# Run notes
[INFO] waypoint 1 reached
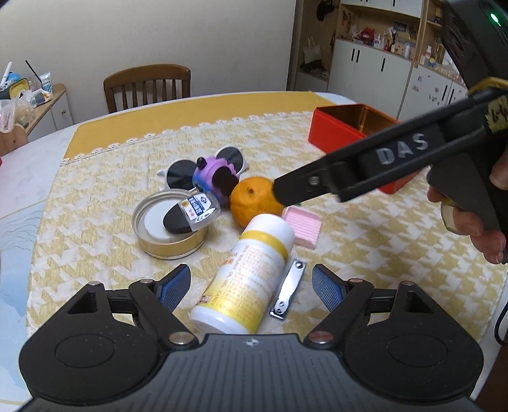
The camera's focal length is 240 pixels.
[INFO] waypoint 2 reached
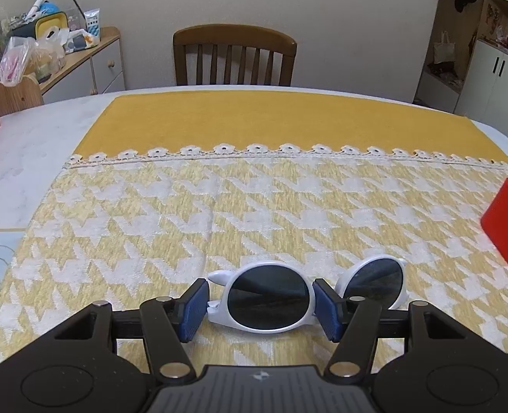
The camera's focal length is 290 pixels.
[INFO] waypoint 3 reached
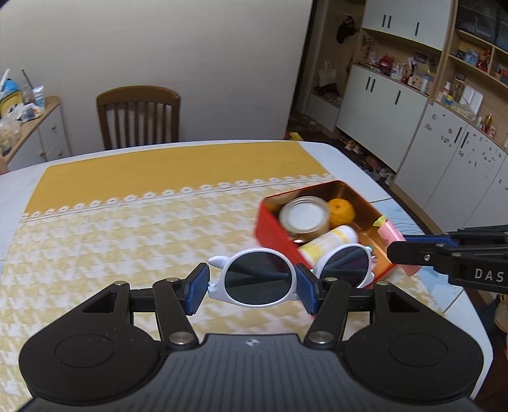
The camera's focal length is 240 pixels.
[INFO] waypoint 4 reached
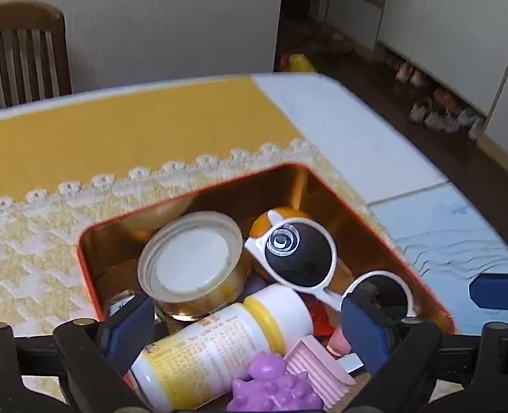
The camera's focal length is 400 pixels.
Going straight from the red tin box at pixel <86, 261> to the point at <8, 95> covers 1002 millimetres.
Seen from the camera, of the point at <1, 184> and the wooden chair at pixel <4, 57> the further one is the wooden chair at pixel <4, 57>.
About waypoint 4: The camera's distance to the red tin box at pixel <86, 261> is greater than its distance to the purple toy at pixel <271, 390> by 54 millimetres.
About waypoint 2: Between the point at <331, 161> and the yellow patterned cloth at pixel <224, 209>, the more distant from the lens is the point at <331, 161>.
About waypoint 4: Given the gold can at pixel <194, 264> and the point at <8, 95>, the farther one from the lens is the point at <8, 95>.
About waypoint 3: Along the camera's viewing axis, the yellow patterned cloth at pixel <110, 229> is 334 millimetres out.
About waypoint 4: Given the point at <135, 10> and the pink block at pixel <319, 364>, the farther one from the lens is the point at <135, 10>.
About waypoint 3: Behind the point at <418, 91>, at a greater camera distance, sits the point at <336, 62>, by 1055 millimetres.
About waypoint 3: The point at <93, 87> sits 836 millimetres from the camera.
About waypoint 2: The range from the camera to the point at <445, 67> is 2273 millimetres.
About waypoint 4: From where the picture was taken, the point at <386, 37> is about 2347 millimetres away.
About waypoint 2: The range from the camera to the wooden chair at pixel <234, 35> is 874 millimetres.
